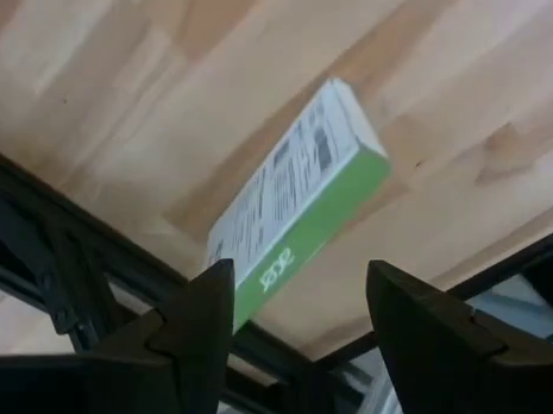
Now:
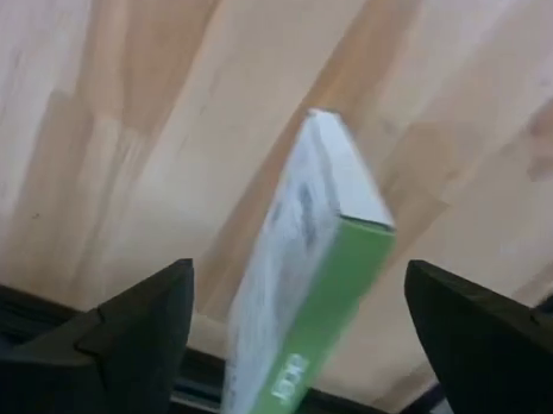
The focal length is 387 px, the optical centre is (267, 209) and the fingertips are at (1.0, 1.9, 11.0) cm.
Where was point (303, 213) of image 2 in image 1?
[317, 146]
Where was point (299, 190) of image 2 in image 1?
[313, 131]
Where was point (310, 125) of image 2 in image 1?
[331, 87]
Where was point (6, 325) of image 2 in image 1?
[7, 191]
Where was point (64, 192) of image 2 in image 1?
[98, 86]
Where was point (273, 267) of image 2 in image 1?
[275, 188]
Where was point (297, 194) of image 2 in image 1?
[311, 134]
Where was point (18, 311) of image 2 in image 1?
[17, 184]
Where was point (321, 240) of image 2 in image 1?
[339, 160]
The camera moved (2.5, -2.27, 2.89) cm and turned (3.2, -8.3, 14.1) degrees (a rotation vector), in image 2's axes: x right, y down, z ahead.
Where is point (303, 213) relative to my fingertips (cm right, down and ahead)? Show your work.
In image 1: (317, 146)
Lens distortion: small
With the camera's turn undone = (317, 146) rotated by (-3.2, 8.3, -14.1) degrees = (359, 149)
Disparity in y = 149 − 213 = -64 px
Pixels from centre = 149 − 209 = -60 px
Depth = (focal length × move down − pixels from centre × move ahead) ÷ disparity = (387 × (-2.27) − (-60) × 2.89) ÷ (-64) = (-878.49 − (-173.4)) ÷ (-64) = -705.09 ÷ (-64) = 11.0 cm
Right of the camera = (x − centre x) × depth ÷ focal length = (303 − 267) × 11.0 ÷ 387 = 1.0 cm
Down from the camera = (y − centre y) × depth ÷ focal length = (213 − 209) × 11.0 ÷ 387 = 0.1 cm
Offset = (right, down, depth) − fingertips = (1.0, 0.1, 11.0) − (1.0, 1.9, 11.0) = (0.0, -1.8, 0.0) cm
Is that point where the fingertips would close? maybe
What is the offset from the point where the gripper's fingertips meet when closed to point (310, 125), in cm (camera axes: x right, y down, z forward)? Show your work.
In image 1: (331, 87)
Lens distortion: small
With the camera's turn undone = (331, 87) rotated by (-3.2, 8.3, -14.1) degrees = (358, 88)
Disparity in x = 358 − 310 = 48 px
Pixels from centre = 358 − 267 = 91 px
Depth = (focal length × move right − pixels from centre × move ahead) ÷ disparity = (387 × 2.5 − 91 × 2.89) ÷ 48 = (967.5 − 262.99) ÷ 48 = 704.51 ÷ 48 = 14.7 cm
Right of the camera = (x − centre x) × depth ÷ focal length = (310 − 267) × 14.7 ÷ 387 = 1.6 cm
Down from the camera = (y − centre y) × depth ÷ focal length = (125 − 209) × 14.7 ÷ 387 = -3.2 cm
Offset = (right, down, depth) − fingertips = (1.6, -3.2, 14.7) − (1.0, 1.9, 11.0) = (0.6, -5.1, 3.7) cm
Is that point where the fingertips would close? no
